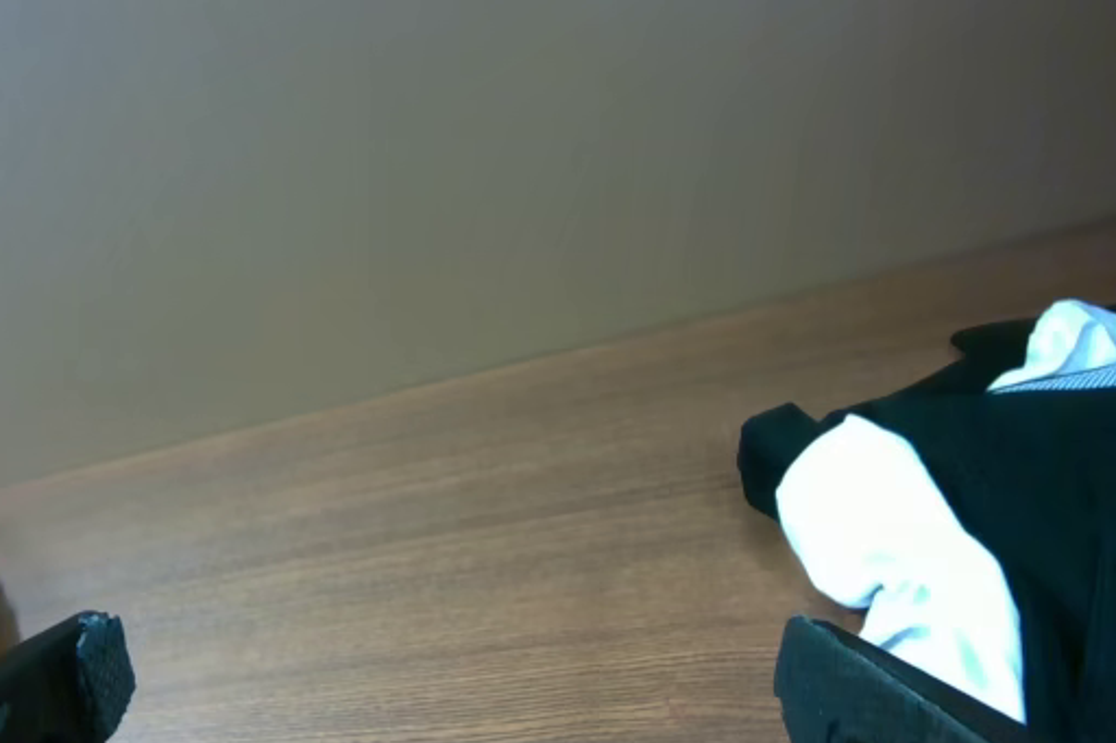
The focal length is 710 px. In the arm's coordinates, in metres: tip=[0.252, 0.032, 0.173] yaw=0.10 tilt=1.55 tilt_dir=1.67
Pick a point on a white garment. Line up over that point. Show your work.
White garment: pixel (892, 558)
Spot straight below the gripper: below the picture
Gap right in the picture: about 0.134 m
Gap up in the picture: about 0.156 m
Picture right, in the arm's axes = (cos(yaw), sin(yaw)) = (cos(0.10), sin(0.10)) = (0.995, 0.100)
Picture up, in the arm's axes = (-sin(yaw), cos(yaw)) = (-0.100, 0.995)
Move = gap right * picture right + gap up * picture up = 0.134 * (0.995, 0.100) + 0.156 * (-0.100, 0.995) = (0.118, 0.169) m
Goal = tip + move = (0.252, 0.032) + (0.118, 0.169) = (0.370, 0.201) m
Distance to move = sqrt(0.118^2 + 0.169^2) = 0.206 m
Lined up to begin with (within 0.02 m)? 0.206 >= 0.02, so no
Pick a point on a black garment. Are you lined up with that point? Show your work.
Black garment: pixel (1038, 458)
Spot straight below the gripper: below the picture
Gap right in the picture: about 0.226 m
Gap up in the picture: about 0.205 m
Picture right, in the arm's axes = (cos(yaw), sin(yaw)) = (cos(0.10), sin(0.10)) = (0.995, 0.100)
Picture up, in the arm's axes = (-sin(yaw), cos(yaw)) = (-0.100, 0.995)
Move = gap right * picture right + gap up * picture up = 0.226 * (0.995, 0.100) + 0.205 * (-0.100, 0.995) = (0.204, 0.227) m
Goal = tip + move = (0.252, 0.032) + (0.204, 0.227) = (0.456, 0.259) m
Distance to move = sqrt(0.204^2 + 0.227^2) = 0.305 m
Lined up (within 0.02 m)? 0.305 >= 0.02, so no
